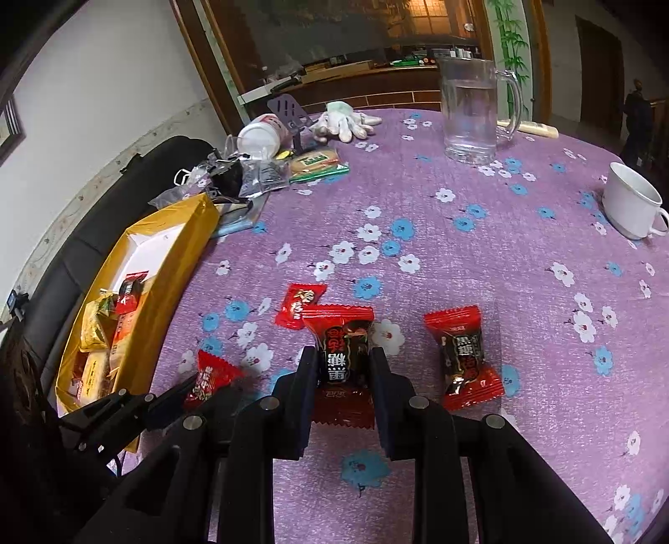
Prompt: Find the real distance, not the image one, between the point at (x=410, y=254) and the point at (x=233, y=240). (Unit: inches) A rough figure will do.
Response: 8

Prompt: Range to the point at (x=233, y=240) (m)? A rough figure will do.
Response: 0.29

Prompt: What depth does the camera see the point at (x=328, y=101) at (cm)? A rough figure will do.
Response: 94

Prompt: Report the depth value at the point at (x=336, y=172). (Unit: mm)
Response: 331

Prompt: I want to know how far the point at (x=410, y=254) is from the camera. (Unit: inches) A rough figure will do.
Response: 8

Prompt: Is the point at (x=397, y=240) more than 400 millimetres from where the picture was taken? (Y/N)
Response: N

